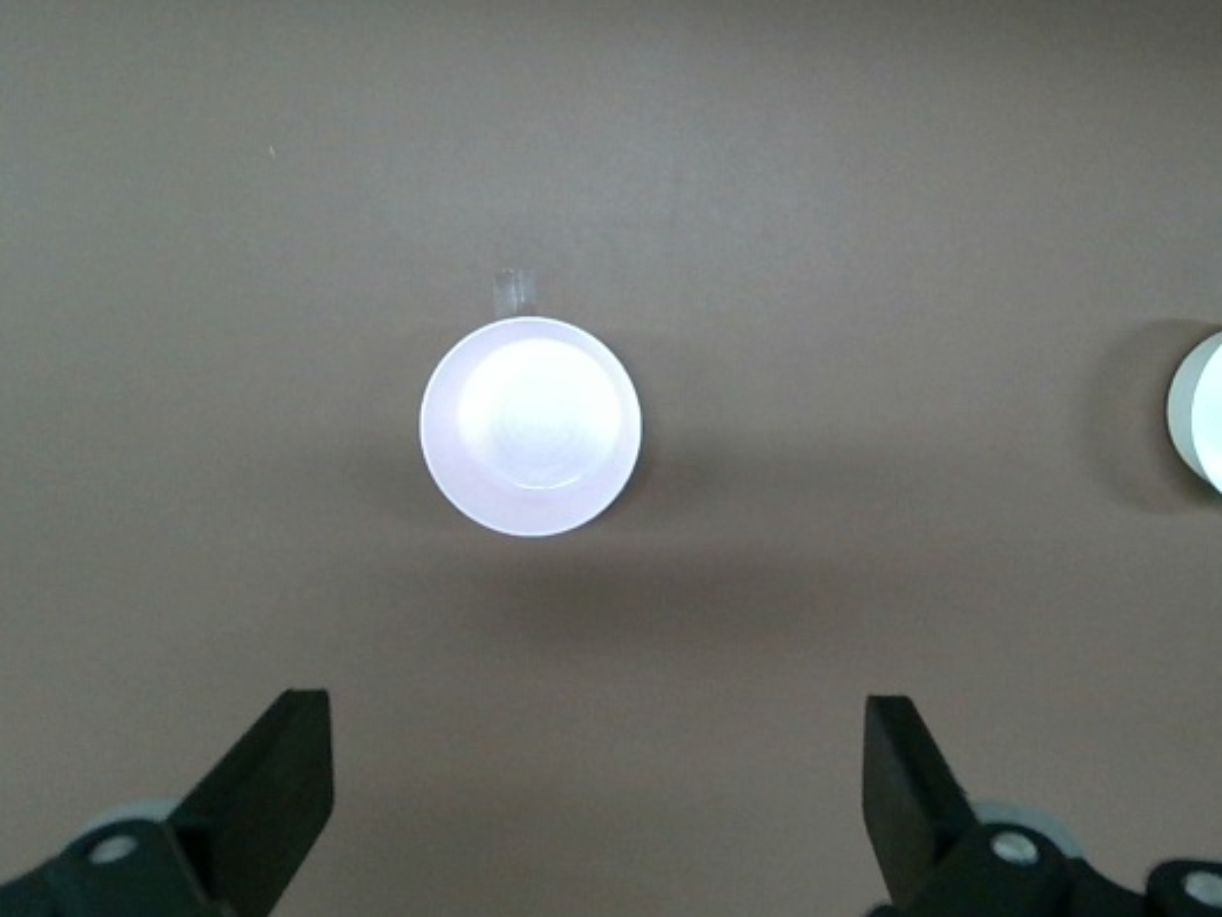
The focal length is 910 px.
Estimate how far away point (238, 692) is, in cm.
53.4
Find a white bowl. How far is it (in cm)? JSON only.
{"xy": [529, 413], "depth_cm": 52.9}
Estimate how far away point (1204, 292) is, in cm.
54.0
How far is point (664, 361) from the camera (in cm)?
53.2
